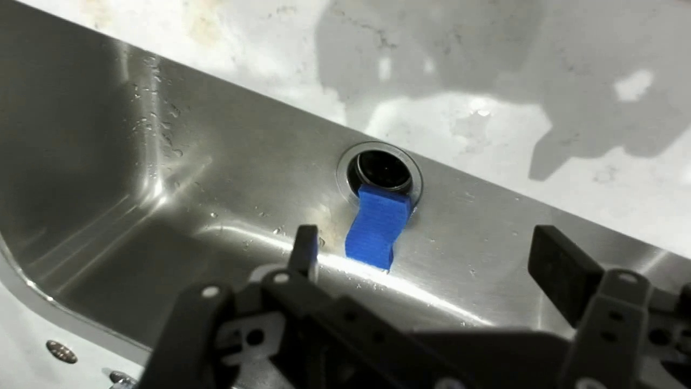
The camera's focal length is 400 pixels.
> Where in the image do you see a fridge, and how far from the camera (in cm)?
not in frame
> Give the pixel coordinates of a drain.
(384, 170)
> Where in the image do you see a blue sponge, and how far from the camera (in cm)?
(376, 229), 55 centimetres
